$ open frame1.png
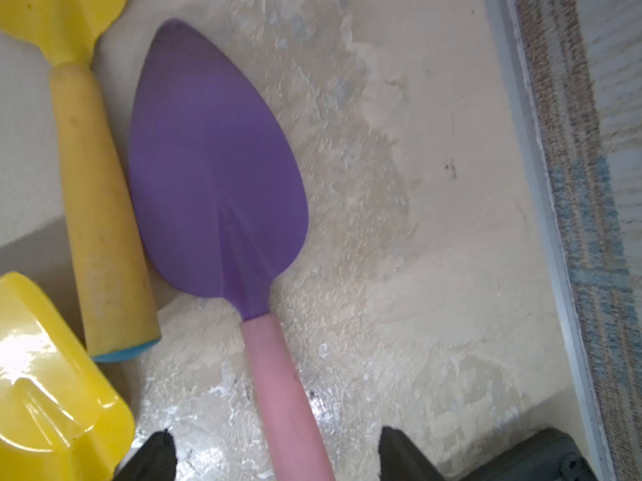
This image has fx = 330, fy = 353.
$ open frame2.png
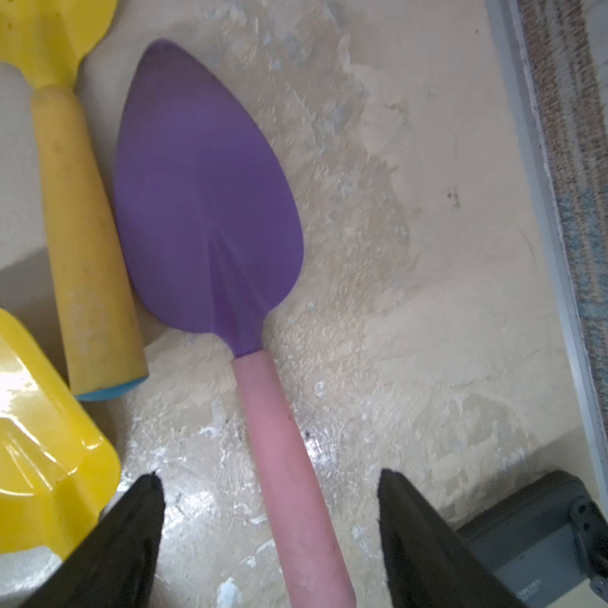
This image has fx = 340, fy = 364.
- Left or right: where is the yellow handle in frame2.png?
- Left
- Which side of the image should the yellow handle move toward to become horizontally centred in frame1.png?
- Right
